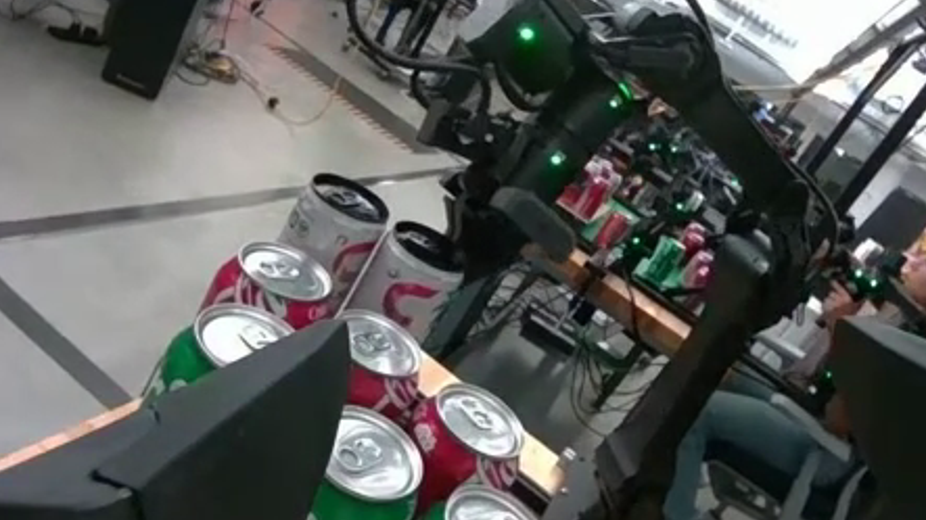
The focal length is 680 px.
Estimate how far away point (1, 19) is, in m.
2.98
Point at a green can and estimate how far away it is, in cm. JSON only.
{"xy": [360, 512], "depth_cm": 27.0}
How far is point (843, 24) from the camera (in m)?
4.89
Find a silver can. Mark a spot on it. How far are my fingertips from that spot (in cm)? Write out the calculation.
Where the fingertips would meet: at (597, 351), depth ≈ 11.0 cm
Silver can: at (408, 282), depth ≈ 42.3 cm
Forward = object depth - fingertip depth = 42.3 - 11.0 = 31.3 cm
Right of the fingertips ≈ -8.9 cm
Down from the fingertips ≈ 1.2 cm
Straight-line distance = √(forward² + right² + down²) = √(31.3² + (-8.9)² + 1.2²) = 32.6 cm
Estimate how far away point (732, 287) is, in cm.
62.9
